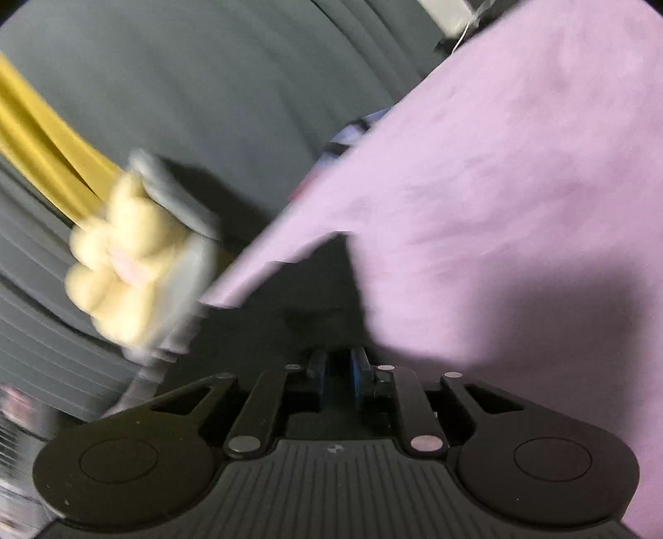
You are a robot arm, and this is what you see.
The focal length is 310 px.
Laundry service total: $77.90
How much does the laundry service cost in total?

The laundry service costs $77.90 in total.

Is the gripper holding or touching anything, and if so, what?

Possibly the black fabric; contact isn't clear

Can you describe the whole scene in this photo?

A black gripper is in the foreground, over a soft pink surface with a dark piece of fabric near the gripper's tips. Behind it, on the left, are a pale yellow plush-looking object, a strip of yellow fabric and a large grey draped cloth. The view is tilted and the background is blurry.

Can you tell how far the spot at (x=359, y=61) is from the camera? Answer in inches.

about 31.7 inches

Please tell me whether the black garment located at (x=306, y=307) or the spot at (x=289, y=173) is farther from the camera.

the spot at (x=289, y=173)

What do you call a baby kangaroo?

A joey

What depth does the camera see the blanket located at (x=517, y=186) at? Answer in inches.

about 6.2 inches

